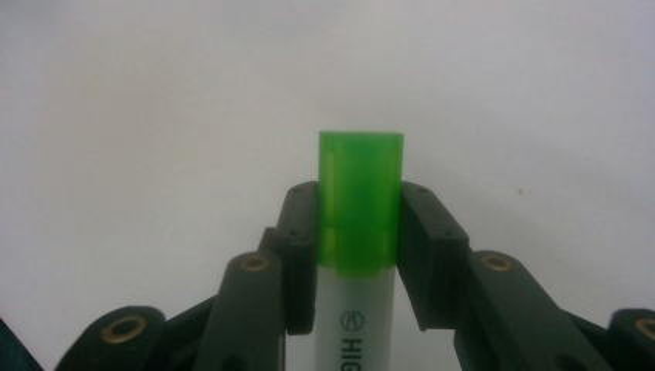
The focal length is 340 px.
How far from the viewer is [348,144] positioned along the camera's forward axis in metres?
0.089

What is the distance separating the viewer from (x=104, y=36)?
26.2 cm

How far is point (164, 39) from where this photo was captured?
0.258 metres

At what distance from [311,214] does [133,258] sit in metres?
0.155

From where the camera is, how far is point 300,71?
0.239 meters

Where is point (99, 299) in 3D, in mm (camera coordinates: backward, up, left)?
(-184, -63, 126)

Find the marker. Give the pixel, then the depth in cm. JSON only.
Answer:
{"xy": [360, 232], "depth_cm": 9.2}

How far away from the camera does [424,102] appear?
0.738ft

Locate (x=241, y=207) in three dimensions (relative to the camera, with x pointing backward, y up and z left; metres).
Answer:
(-0.202, -0.014, 0.051)

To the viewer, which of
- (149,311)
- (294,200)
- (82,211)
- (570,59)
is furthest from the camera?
(570,59)

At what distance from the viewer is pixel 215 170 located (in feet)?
0.697

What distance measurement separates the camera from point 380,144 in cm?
8.9

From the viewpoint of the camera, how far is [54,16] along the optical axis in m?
0.273

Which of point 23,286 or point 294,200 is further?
point 23,286

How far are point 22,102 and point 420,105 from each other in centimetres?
28.2

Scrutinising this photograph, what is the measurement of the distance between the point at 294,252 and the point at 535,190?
0.181 metres

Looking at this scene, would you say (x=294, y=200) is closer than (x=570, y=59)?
Yes

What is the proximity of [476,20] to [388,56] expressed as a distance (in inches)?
2.99
